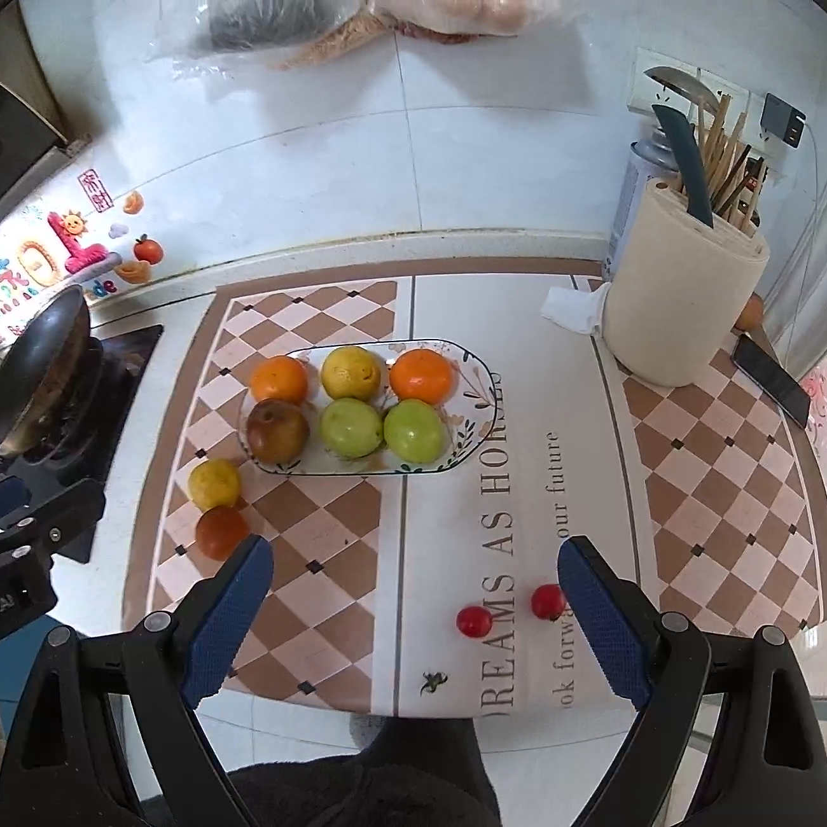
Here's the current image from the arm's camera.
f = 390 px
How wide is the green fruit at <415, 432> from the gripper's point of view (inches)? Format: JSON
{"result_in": 2.1}
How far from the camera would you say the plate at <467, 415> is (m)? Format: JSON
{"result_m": 0.402}
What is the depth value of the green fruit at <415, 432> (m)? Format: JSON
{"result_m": 0.350}
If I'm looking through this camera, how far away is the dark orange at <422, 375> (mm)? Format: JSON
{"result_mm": 379}
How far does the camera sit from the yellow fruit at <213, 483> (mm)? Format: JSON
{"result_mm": 355}
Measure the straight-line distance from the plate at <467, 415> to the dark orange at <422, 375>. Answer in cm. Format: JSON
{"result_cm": 6.5}
